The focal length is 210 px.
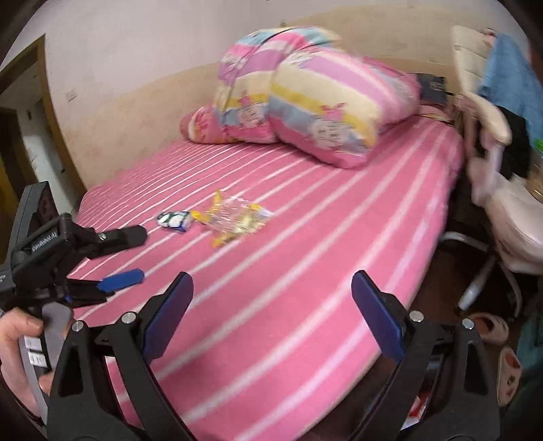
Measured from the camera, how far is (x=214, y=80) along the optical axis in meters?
1.54

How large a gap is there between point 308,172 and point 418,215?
0.921 ft

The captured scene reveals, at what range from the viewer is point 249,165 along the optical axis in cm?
60.2

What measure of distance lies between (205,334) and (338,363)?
173 millimetres

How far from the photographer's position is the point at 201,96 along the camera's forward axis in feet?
5.03

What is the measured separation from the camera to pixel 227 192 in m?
0.51

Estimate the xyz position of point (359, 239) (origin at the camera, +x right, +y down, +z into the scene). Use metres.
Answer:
(0.133, 0.033, 0.300)

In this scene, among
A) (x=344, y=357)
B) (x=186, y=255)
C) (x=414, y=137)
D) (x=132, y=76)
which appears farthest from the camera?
(x=132, y=76)

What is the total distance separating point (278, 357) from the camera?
200mm

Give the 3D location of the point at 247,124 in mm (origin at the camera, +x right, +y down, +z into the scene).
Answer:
(-82, -294, 612)

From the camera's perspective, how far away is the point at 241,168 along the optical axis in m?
0.61

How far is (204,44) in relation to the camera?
51.77 inches

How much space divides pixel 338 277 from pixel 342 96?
1.257 feet

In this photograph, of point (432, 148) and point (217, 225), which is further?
point (432, 148)

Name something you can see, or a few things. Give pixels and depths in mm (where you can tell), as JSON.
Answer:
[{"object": "pink striped bed sheet", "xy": [305, 271], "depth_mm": 273}, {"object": "cream chair", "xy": [509, 210]}]

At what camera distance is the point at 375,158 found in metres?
0.49

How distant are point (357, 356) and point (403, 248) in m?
0.19

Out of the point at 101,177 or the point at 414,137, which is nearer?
the point at 414,137
